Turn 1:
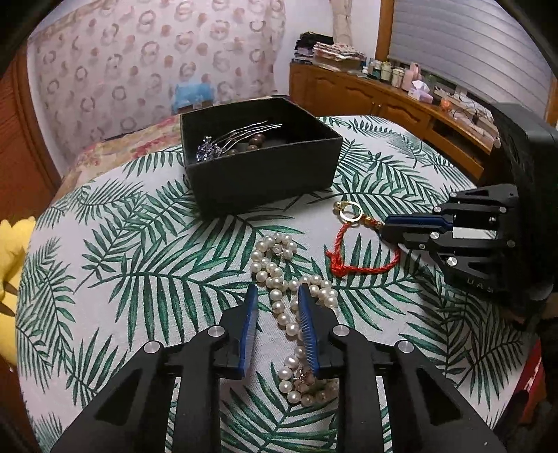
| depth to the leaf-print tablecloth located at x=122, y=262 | 14.3 cm |
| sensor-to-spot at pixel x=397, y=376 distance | 5.4 cm |
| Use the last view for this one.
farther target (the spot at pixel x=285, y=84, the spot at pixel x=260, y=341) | the spot at pixel x=285, y=84 |
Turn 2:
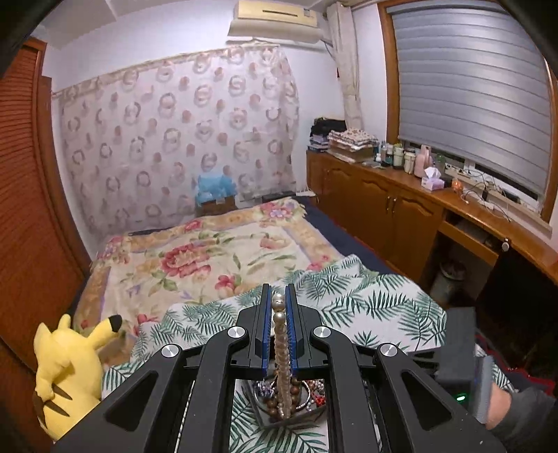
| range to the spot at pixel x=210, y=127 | 165.8 cm |
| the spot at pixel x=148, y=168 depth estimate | 156.8 cm |
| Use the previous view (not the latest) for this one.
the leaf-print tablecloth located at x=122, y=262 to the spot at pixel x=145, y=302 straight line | 4.7 cm |
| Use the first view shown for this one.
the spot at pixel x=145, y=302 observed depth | 12.6 cm |
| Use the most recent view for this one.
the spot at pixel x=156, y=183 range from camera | 166.6 cm |
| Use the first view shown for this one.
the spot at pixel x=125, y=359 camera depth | 9.8 cm |
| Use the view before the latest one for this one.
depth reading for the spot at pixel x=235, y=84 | 158.0 cm |
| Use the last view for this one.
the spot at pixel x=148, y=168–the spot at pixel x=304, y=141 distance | 154.8 cm |
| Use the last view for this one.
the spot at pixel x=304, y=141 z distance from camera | 205.9 cm |
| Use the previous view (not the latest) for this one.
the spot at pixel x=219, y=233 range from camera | 16.6 cm |
